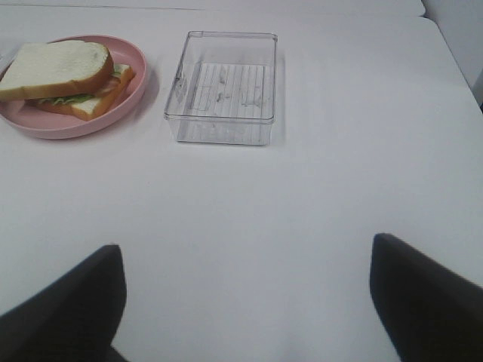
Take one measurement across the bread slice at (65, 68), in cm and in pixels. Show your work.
Physical size ≈ 13.3 cm
Endpoints: (6, 72), (112, 65)
Apparent size = √((112 − 6)² + (72 − 65)²) = 106 px
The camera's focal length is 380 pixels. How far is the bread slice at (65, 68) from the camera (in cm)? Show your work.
Distance = focal length × physical size ÷ apparent size = 380 × 13.3 ÷ 106 = 47.7 cm
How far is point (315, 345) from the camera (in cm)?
32.7
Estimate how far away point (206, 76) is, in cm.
56.9
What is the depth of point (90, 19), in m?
0.68
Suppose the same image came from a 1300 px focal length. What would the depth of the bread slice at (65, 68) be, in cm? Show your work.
Distance = focal length × physical size ÷ apparent size = 1300 × 13.3 ÷ 106 = 163.1 cm
